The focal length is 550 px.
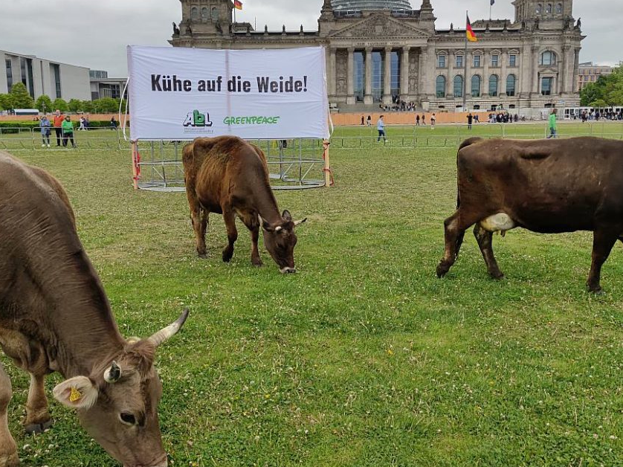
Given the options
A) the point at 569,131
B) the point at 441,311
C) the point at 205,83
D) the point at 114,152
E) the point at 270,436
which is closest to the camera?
the point at 270,436

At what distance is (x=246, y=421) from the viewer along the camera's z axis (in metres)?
4.97

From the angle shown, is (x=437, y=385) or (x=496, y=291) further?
(x=496, y=291)

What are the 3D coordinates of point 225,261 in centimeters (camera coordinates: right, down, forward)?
(-160, 51, 1028)

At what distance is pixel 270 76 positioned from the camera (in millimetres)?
17950

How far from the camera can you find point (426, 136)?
4937cm

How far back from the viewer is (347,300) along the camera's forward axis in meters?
7.92

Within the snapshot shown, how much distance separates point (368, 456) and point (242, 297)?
4.04 metres

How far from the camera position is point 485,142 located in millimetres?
8755

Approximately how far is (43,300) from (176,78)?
1470cm

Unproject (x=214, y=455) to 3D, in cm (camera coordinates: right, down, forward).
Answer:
(-78, 178, 449)

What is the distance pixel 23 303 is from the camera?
409 cm

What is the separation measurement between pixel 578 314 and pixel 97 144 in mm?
39620

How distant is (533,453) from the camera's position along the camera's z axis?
445 cm

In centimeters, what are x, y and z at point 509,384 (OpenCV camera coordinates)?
(197, 149, 547)

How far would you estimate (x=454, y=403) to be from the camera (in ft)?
16.9

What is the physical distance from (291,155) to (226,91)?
14.4 m

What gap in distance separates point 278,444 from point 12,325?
2276mm

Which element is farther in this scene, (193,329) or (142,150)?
(142,150)

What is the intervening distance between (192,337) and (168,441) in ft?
6.95

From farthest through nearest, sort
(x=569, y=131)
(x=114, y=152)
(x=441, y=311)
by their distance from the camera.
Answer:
1. (x=569, y=131)
2. (x=114, y=152)
3. (x=441, y=311)

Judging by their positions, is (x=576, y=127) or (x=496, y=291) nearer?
(x=496, y=291)

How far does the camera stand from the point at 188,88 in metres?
17.6
